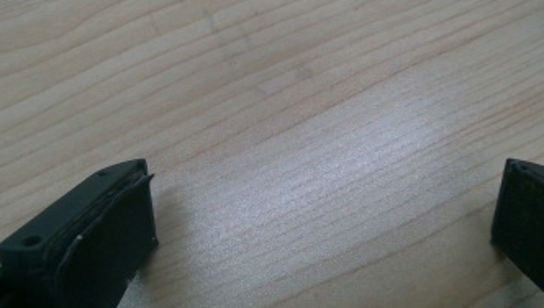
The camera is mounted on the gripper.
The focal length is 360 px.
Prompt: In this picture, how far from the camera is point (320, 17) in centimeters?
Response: 13.0cm

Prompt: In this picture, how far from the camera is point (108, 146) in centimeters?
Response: 11.5cm

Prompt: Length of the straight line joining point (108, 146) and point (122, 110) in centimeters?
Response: 1.3cm

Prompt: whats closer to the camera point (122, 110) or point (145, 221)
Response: point (145, 221)

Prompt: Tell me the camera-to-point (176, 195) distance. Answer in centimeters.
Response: 10.8cm

